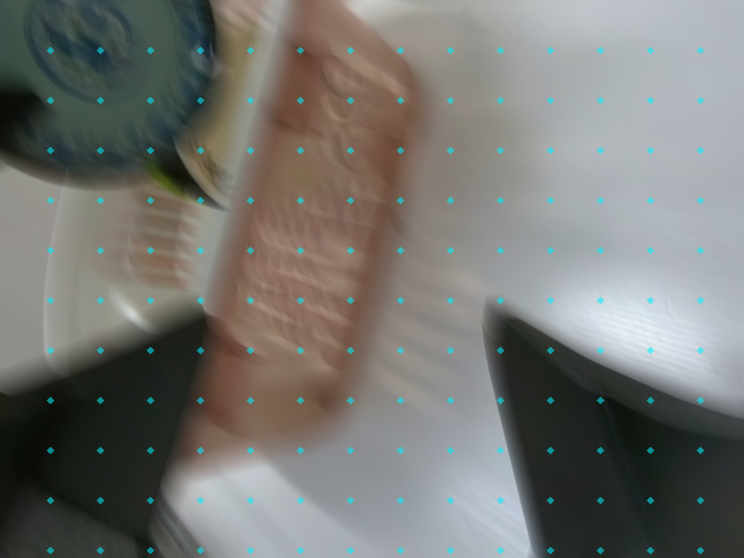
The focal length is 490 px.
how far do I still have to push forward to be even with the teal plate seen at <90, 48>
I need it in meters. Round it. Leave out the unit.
0.19

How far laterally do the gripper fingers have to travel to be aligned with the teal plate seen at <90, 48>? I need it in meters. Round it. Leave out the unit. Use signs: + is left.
0.15

